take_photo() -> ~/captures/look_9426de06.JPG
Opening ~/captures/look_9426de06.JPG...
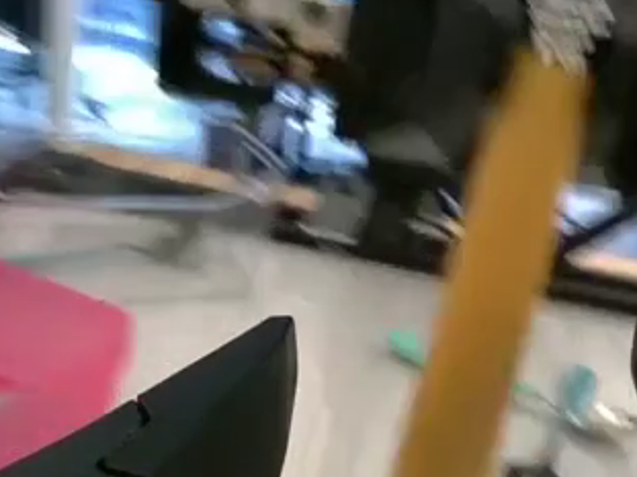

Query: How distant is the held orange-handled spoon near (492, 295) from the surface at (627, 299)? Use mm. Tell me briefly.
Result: Best guess: 607 mm.
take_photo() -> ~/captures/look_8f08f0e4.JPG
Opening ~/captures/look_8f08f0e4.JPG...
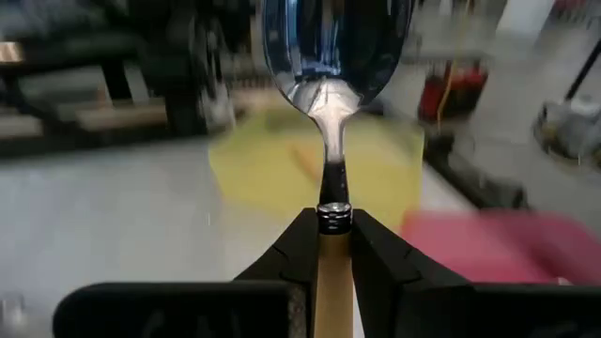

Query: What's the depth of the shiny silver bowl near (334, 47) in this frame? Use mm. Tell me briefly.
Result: About 101 mm from the camera.
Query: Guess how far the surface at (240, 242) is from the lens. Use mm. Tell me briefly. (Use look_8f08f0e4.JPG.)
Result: Close to 351 mm.
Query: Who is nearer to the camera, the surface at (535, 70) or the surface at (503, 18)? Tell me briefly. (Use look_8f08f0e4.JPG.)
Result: The surface at (535, 70) sits closer.
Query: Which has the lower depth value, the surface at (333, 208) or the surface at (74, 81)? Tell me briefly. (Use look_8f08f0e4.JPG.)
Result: The closer one is the surface at (333, 208).
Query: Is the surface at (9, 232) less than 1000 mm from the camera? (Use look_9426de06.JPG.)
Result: yep
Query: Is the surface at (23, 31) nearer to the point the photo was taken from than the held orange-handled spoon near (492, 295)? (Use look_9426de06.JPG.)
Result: nope
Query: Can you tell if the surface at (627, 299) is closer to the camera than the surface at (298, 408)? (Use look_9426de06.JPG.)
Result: nope
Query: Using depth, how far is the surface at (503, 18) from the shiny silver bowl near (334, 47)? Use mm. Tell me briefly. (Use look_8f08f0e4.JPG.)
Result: It comes to 6371 mm.
